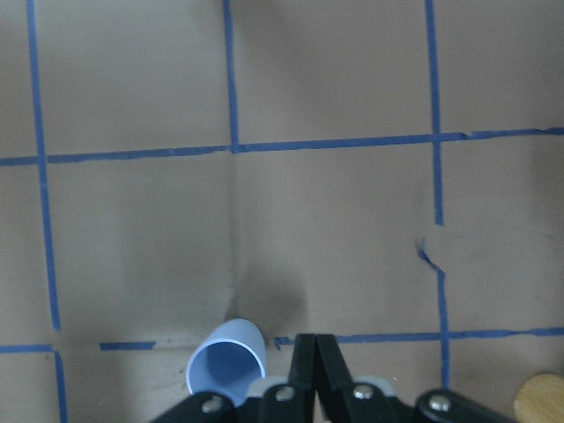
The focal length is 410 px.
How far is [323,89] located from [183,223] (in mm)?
236

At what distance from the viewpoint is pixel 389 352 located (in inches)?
19.59

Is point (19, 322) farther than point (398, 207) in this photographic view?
Yes

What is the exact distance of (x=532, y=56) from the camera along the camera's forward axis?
0.474 m

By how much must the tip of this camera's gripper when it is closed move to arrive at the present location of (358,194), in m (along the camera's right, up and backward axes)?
(0.075, 0.077, -0.331)

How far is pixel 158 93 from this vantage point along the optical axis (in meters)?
0.497

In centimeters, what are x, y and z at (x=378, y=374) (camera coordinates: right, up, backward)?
(11.2, -20.3, -49.9)

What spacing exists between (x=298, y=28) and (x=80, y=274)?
0.406 meters

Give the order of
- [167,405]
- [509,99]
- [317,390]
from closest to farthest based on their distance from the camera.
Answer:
[317,390]
[509,99]
[167,405]

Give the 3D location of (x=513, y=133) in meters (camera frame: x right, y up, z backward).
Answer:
(0.266, 0.089, -0.479)

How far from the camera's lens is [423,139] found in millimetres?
484

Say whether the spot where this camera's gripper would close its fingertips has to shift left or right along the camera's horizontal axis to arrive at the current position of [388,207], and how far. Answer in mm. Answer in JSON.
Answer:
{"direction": "right", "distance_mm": 110}

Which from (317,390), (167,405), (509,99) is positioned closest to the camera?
(317,390)

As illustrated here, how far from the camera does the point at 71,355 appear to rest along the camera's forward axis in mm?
519

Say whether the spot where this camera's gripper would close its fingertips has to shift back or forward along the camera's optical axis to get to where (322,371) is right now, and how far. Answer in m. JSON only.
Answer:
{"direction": "back", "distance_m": 0.031}

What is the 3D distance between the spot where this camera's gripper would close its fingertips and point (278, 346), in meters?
0.363

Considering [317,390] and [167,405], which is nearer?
[317,390]

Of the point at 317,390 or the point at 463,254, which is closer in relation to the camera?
the point at 317,390

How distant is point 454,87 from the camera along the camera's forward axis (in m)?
0.480

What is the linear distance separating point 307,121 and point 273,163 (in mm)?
65

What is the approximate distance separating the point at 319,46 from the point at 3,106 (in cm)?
40.1

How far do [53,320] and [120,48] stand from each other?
0.352 metres

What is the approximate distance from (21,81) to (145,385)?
1.353 feet

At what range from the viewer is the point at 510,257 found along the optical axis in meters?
0.485

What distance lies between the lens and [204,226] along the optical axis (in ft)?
1.647

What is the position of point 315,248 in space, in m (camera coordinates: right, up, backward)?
(0.034, -0.048, -0.496)

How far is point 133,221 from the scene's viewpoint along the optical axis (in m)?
0.506
